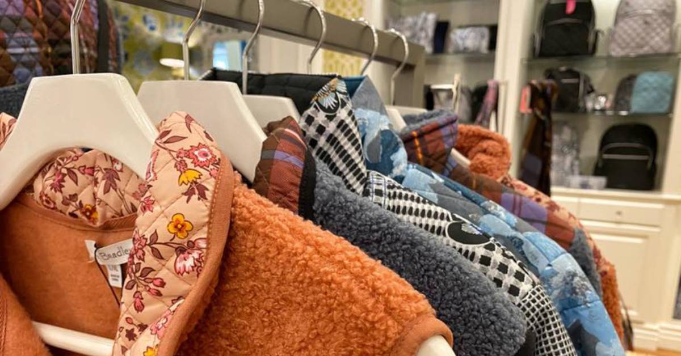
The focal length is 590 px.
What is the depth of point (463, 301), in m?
0.812
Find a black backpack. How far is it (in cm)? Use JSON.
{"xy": [627, 156], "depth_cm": 324.4}
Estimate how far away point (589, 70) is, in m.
3.426
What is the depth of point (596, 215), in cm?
320.7
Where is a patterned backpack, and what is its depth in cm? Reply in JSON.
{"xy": [652, 92], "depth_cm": 311.0}
